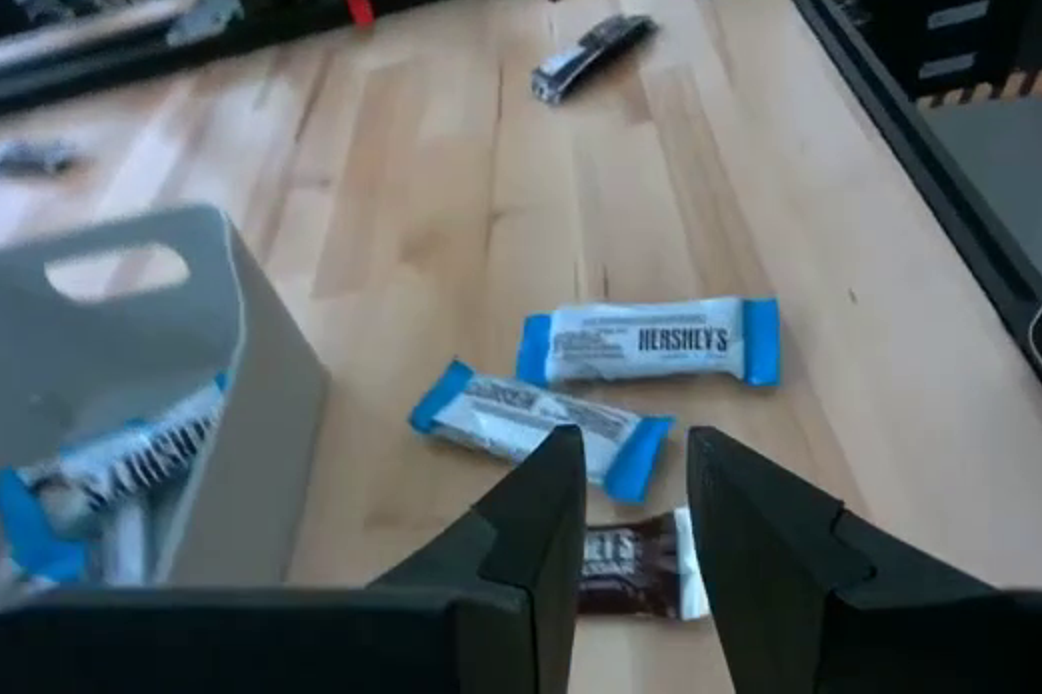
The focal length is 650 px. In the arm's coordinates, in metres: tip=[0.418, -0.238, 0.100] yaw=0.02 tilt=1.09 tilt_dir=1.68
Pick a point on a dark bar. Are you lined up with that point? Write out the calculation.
Dark bar: at (631, 567)
Spot straight below the gripper: (675, 636)
Error right in the picture ≈ -0.010 m
Error up in the picture ≈ 0.017 m
Picture right, in the arm's axes = (cos(yaw), sin(yaw)) = (cos(0.02), sin(0.02)) = (1.000, 0.020)
Picture up, in the arm's axes = (-sin(yaw), cos(yaw)) = (-0.020, 1.000)
Move = error right * picture right + error up * picture up = -0.010 * (1.000, 0.020) + 0.017 * (-0.020, 1.000) = (-0.010, 0.017) m
New position = tip + move = (0.418, -0.238) + (-0.010, 0.017) = (0.408, -0.221) m
Distance to move = sqrt((-0.010)^2 + 0.017^2) = 0.01972 m
Lined up (within 0.02 m)? 0.01972 < 0.02, so yes
